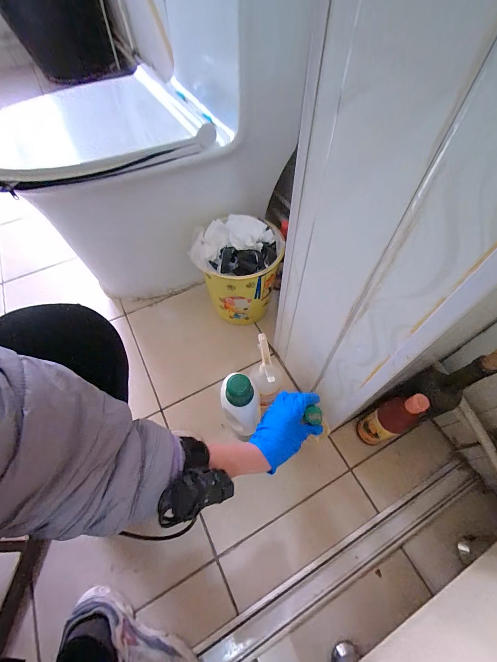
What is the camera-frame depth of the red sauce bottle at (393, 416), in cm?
58.3
